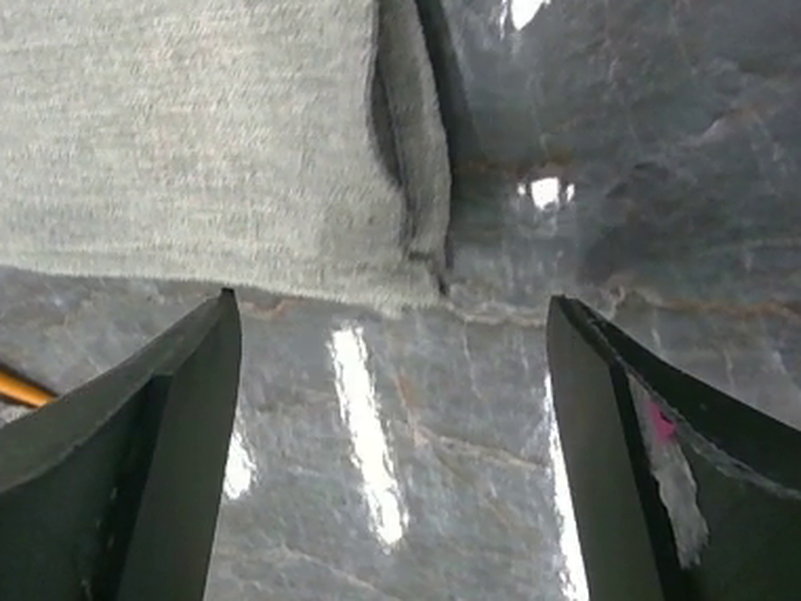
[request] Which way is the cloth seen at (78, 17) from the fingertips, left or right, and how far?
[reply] Left: 70 millimeters
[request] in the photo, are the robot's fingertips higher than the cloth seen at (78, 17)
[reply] No
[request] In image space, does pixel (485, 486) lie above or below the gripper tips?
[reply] Below
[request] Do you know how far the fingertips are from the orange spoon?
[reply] About 192 millimeters
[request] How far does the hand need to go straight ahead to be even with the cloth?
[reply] About 69 millimeters
